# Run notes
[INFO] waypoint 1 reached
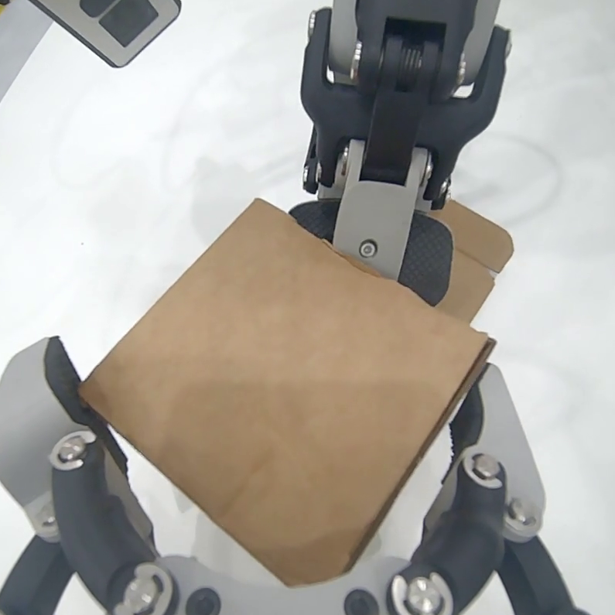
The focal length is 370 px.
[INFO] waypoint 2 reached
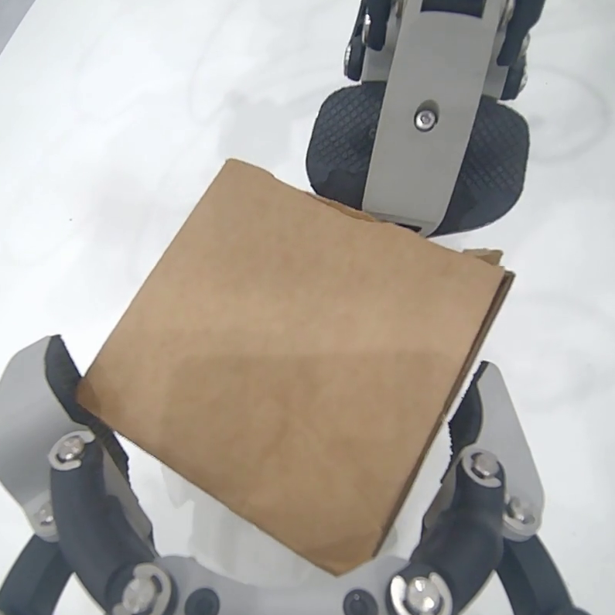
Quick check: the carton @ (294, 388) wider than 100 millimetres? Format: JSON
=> {"result": false}
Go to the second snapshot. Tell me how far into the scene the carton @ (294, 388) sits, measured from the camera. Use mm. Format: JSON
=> {"result_mm": 82}
